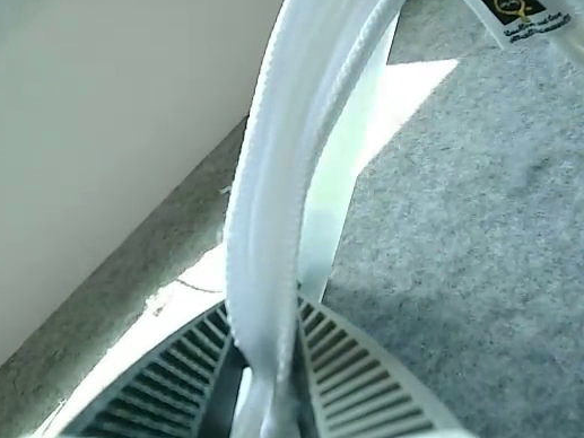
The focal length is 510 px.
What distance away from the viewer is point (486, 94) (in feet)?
1.214

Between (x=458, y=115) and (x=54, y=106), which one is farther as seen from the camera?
(x=54, y=106)

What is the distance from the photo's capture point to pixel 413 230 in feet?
1.022

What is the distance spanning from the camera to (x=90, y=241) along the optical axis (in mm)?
489

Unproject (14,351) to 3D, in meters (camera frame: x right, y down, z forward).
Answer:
(-0.243, 0.116, 0.441)

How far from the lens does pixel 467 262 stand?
0.911ft

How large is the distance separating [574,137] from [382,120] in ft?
0.478

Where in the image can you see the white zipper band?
(288,209)

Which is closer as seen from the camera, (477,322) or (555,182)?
(477,322)

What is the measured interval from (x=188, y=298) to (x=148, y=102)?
215 millimetres

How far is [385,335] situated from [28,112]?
34.9 centimetres

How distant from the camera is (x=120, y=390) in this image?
0.090m

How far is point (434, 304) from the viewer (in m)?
0.269

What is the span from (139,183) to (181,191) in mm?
46

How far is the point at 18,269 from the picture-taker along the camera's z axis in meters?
0.457

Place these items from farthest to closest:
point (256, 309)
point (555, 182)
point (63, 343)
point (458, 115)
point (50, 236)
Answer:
point (50, 236), point (63, 343), point (458, 115), point (555, 182), point (256, 309)

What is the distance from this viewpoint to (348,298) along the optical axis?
0.300m

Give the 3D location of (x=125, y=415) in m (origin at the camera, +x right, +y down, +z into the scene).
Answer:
(-0.028, 0.033, 0.085)
